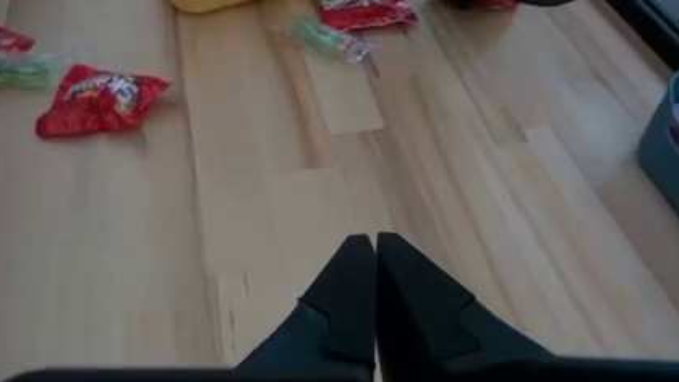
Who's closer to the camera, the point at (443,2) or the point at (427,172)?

the point at (427,172)

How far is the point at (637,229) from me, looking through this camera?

13.4 inches

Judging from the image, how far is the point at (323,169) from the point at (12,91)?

9.2 inches

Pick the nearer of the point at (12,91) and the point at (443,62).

the point at (12,91)

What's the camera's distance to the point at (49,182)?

12.6 inches

